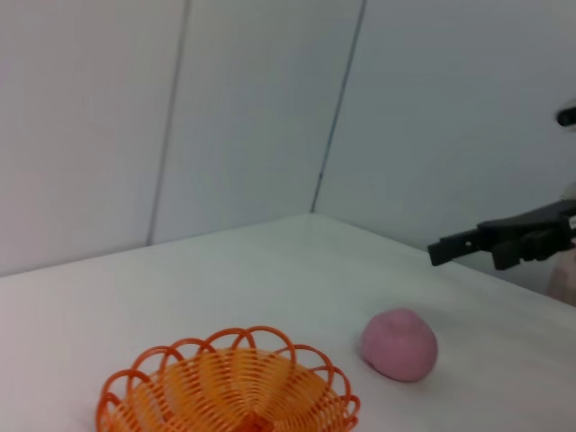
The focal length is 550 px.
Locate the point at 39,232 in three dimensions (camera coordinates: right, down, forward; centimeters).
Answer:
(-22.0, 1.3, 50.2)

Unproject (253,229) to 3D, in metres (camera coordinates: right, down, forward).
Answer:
(-0.041, 0.015, 0.786)

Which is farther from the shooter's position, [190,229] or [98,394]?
[190,229]

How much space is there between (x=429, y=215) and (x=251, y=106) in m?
0.356

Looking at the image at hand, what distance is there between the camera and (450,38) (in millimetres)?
837

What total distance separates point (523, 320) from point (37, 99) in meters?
0.585

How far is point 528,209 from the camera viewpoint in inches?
32.19

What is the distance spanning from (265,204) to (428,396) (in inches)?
17.09

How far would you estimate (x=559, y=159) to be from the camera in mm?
792

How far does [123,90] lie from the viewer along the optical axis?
0.529 meters

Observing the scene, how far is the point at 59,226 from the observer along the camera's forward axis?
0.518 meters

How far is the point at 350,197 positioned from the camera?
941mm

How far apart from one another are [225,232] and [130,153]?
214 mm

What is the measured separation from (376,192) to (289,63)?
27.8 centimetres

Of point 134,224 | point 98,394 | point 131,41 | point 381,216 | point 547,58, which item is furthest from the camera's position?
point 381,216

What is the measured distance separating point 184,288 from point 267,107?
0.310 metres

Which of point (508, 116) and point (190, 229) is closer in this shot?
point (190, 229)

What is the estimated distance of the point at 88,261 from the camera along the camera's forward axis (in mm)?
549

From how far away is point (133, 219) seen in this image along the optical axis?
0.596 m

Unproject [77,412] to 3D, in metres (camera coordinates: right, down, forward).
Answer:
(-0.124, 0.118, 0.337)

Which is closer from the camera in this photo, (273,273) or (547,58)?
(273,273)

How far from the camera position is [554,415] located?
466mm

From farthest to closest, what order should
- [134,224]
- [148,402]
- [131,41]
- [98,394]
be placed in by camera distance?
[134,224]
[131,41]
[98,394]
[148,402]
